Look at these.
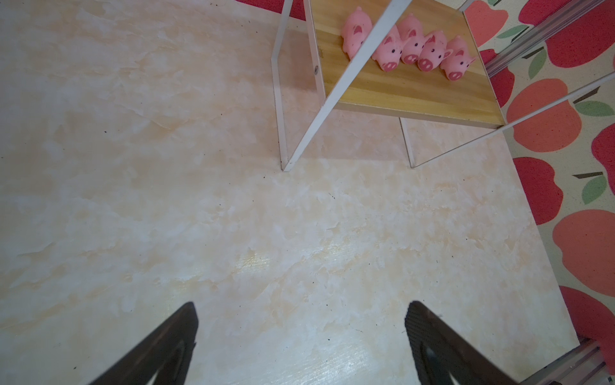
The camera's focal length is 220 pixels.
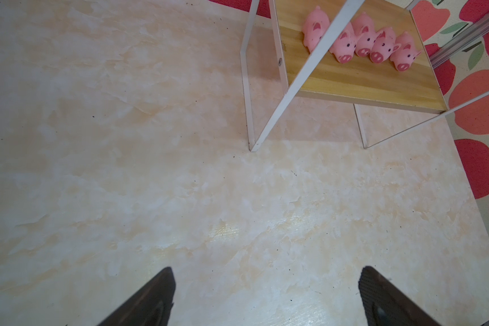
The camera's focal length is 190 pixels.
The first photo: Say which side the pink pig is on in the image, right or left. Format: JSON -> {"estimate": "right"}
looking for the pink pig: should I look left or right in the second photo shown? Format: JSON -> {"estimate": "right"}
